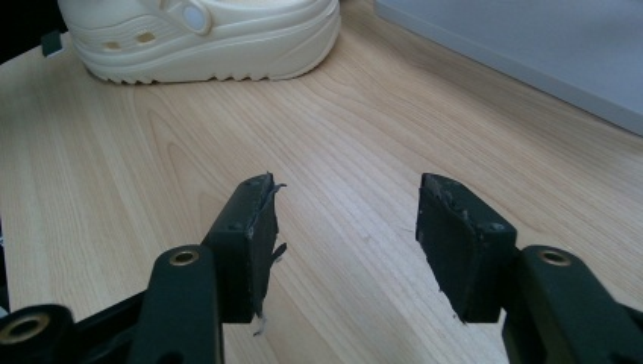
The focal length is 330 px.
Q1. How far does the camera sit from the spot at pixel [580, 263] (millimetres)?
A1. Looks like 65 millimetres.

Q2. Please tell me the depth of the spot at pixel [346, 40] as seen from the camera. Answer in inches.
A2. About 10.8 inches.

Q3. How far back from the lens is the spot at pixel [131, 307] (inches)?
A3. The spot at pixel [131, 307] sits about 2.6 inches away.

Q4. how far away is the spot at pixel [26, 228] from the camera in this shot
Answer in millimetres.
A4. It's 224 millimetres away.

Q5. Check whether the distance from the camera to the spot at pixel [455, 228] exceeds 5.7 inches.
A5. no

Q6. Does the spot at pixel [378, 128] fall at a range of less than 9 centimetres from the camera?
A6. no

